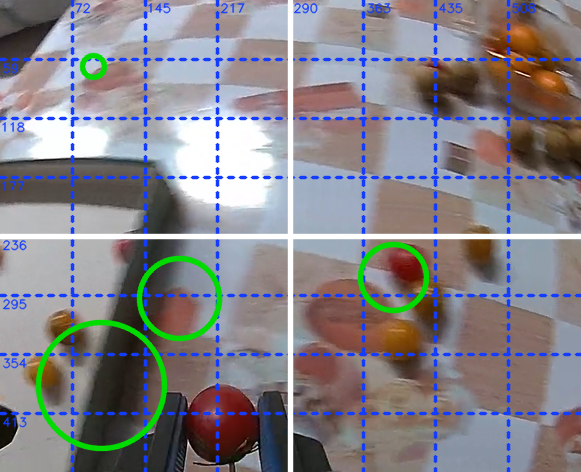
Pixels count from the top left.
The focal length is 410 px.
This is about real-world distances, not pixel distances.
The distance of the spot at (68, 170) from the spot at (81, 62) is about 17.2 cm.
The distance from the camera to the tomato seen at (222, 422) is 10.5 cm.
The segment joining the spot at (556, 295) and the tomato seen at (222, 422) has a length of 22.4 cm.
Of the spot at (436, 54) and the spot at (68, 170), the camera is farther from the spot at (436, 54).
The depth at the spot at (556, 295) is 22.1 cm.
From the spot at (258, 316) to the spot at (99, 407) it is 10.5 cm.
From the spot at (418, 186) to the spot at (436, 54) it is 14.3 cm.
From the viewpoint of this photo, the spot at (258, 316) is 23.1 cm away.
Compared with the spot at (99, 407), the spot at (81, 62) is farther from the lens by 16.6 cm.
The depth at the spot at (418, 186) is 25.9 cm.
